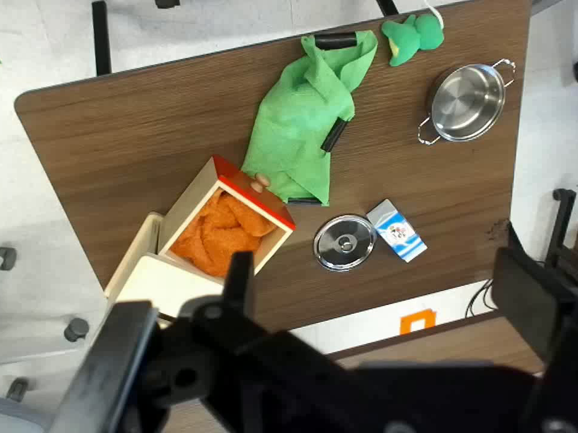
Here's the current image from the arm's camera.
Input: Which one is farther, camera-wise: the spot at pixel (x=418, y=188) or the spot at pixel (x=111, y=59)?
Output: spot at pixel (x=111, y=59)
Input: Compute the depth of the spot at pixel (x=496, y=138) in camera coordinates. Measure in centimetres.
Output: 62.9
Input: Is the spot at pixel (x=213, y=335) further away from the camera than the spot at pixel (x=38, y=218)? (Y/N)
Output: N
